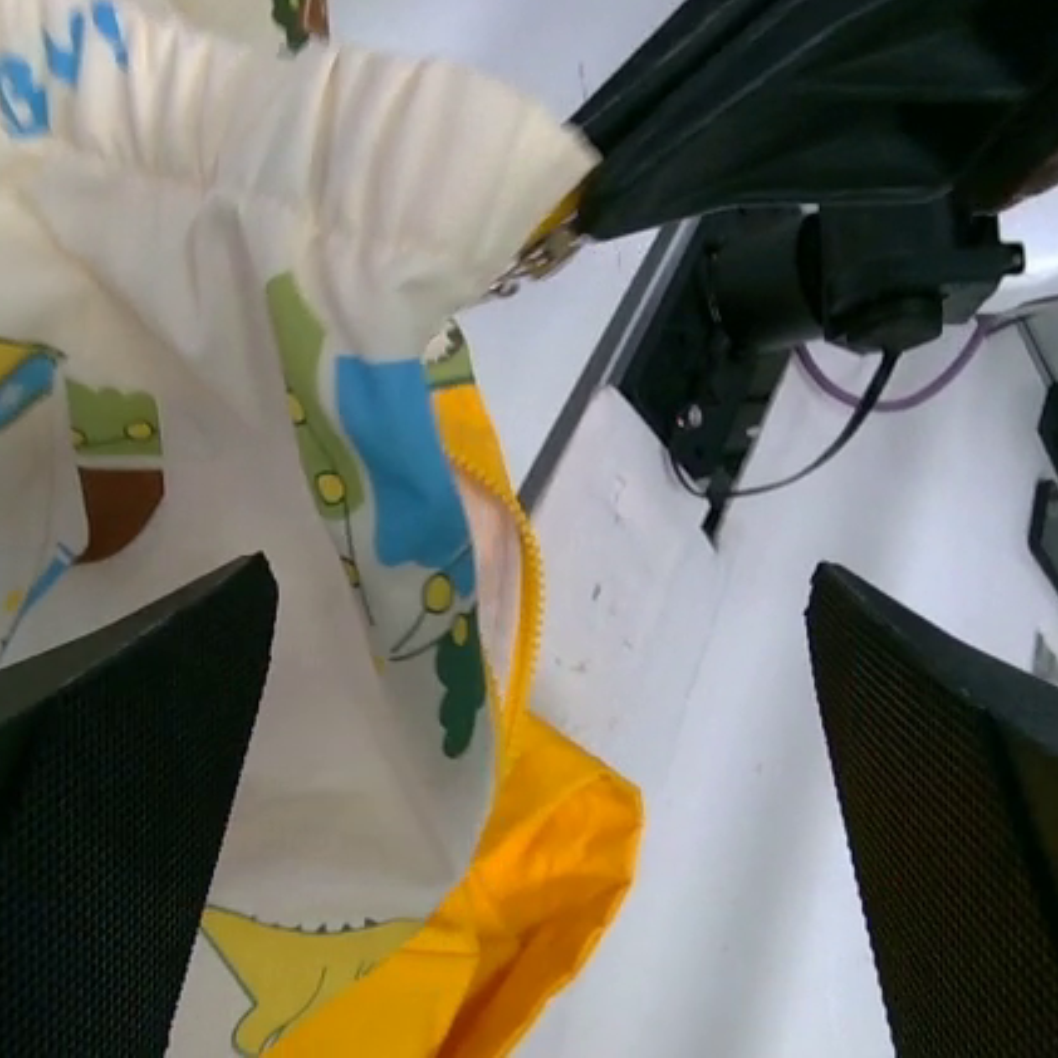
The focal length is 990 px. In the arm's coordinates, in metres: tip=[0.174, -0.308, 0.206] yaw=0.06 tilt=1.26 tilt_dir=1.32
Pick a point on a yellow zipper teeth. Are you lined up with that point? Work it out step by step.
Yellow zipper teeth: pixel (534, 581)
Going straight down, the gripper lands at: (474, 586)
Offset right in the image: about 0.089 m
Offset up in the image: about 0.018 m
Image right, in the arm's axes = (cos(yaw), sin(yaw)) = (cos(0.06), sin(0.06)) = (0.998, 0.060)
Image up, in the arm's axes = (-sin(yaw), cos(yaw)) = (-0.060, 0.998)
Move = offset right * image right + offset up * image up = 0.089 * (0.998, 0.060) + 0.018 * (-0.060, 0.998) = (0.088, 0.023) m
New position = tip + move = (0.174, -0.308) + (0.088, 0.023) = (0.262, -0.285) m
Length of the move = sqrt(0.088^2 + 0.023^2) = 0.091 m
Lined up (within 0.02 m)? 0.091 >= 0.02, so no
